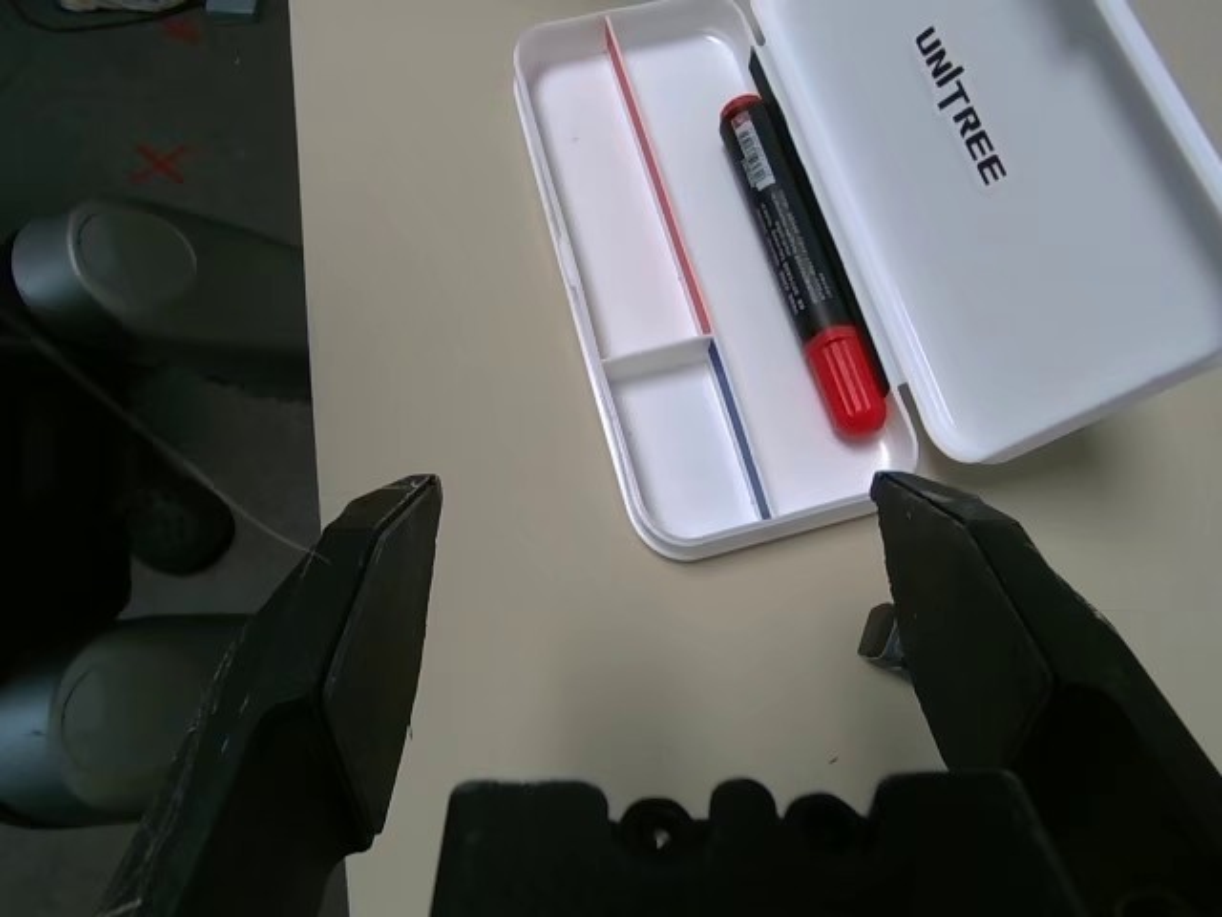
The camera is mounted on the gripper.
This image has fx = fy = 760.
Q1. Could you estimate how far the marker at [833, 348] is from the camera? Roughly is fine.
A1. Depth: 23 centimeters.

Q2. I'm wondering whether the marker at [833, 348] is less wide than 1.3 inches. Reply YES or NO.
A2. YES

